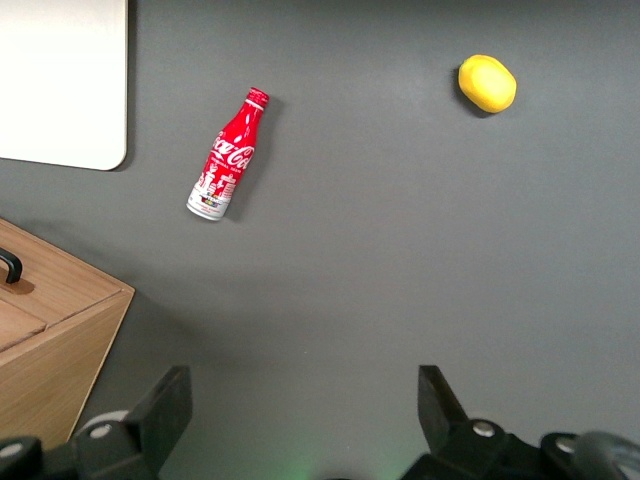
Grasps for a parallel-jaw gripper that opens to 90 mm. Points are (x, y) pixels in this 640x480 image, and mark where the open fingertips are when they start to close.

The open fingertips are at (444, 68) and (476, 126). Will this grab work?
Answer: No

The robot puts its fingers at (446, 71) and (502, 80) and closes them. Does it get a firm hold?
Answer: No

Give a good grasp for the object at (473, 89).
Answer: [[464, 107], [504, 63]]

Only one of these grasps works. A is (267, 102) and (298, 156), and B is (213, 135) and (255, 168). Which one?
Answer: B

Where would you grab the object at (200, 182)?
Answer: [[211, 143], [255, 167]]

